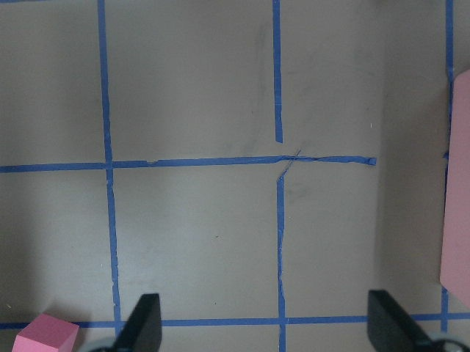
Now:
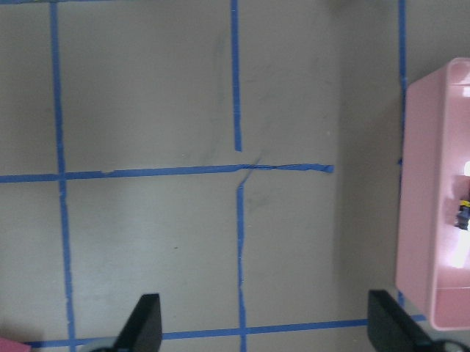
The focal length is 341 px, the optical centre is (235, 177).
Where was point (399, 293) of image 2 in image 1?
[443, 290]
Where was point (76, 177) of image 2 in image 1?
[123, 167]
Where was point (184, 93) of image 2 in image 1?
[227, 85]
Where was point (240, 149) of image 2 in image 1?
[281, 141]
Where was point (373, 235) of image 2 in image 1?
[415, 228]
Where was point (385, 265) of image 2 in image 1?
[428, 260]
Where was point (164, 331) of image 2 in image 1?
[204, 318]
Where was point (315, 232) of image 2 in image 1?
[355, 225]
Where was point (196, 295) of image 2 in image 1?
[235, 284]
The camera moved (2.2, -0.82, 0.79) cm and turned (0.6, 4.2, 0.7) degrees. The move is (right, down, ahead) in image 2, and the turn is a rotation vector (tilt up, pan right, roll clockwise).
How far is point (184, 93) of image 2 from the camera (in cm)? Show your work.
Match in image 1: (227, 85)
Lens distortion: small
With the camera's turn undone = (227, 85) rotated by (-0.6, -4.2, -0.7) degrees = (201, 89)
Parallax in x = 201 − 184 = 17 px
Pixels from centre = 201 − 235 = -34 px
Depth = (focal length × move right − pixels from centre × move ahead) / parallax = (341 × 2.2 − (-34) × 0.79) / 17 = (750.2 − (-26.86)) / 17 = 777.06 / 17 = 45.7 cm
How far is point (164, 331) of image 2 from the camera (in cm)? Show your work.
Match in image 1: (204, 318)
Lens distortion: small
With the camera's turn undone = (204, 318) rotated by (-0.6, -4.2, -0.7) degrees = (180, 324)
Parallax in x = 180 − 164 = 16 px
Pixels from centre = 180 − 235 = -55 px
Depth = (focal length × move right − pixels from centre × move ahead) / parallax = (341 × 2.2 − (-55) × 0.79) / 16 = (750.2 − (-43.45)) / 16 = 793.65 / 16 = 49.6 cm
